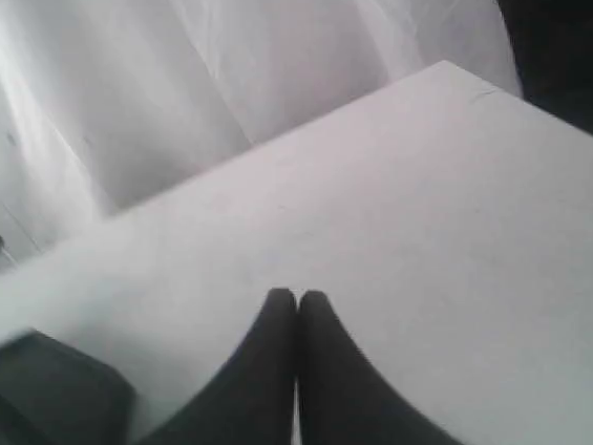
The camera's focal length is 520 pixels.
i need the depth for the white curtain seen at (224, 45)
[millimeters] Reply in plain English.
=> The white curtain seen at (224, 45) appears at a camera distance of 694 mm.
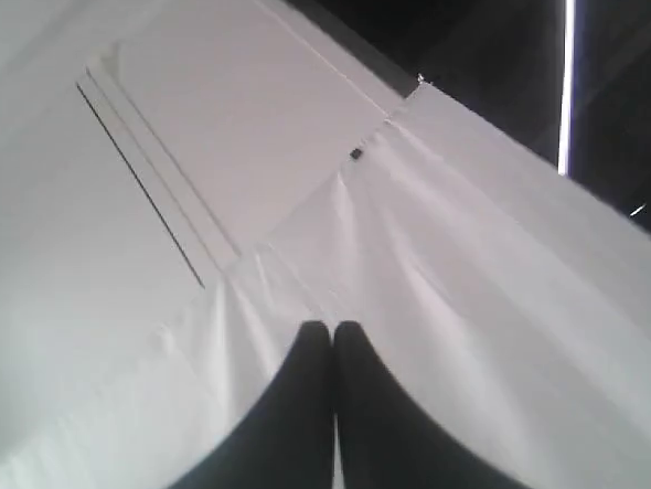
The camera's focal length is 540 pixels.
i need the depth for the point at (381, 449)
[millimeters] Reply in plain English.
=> The point at (381, 449) appears at a camera distance of 70 mm.
